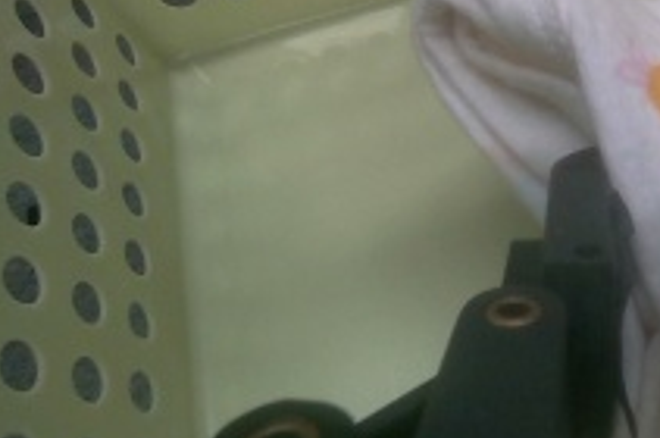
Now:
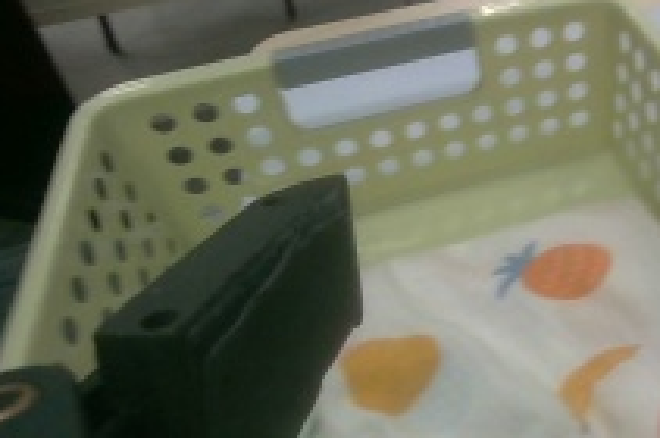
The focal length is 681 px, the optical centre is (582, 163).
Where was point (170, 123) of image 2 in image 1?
out of view
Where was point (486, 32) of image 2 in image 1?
out of view
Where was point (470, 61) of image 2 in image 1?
out of view
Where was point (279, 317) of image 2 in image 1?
on the gripper
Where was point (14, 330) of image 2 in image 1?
out of view
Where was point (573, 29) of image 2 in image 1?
out of view
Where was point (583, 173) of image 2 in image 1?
out of view
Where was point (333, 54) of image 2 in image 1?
out of view
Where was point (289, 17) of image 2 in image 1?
out of view
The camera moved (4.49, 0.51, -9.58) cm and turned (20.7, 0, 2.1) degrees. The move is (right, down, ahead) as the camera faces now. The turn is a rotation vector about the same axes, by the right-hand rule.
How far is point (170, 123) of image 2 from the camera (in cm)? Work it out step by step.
In image 1: out of view, so can't triangulate
Depth ~ 25.7 cm
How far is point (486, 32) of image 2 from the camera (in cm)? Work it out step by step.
In image 1: out of view, so can't triangulate
Depth ~ 28.1 cm
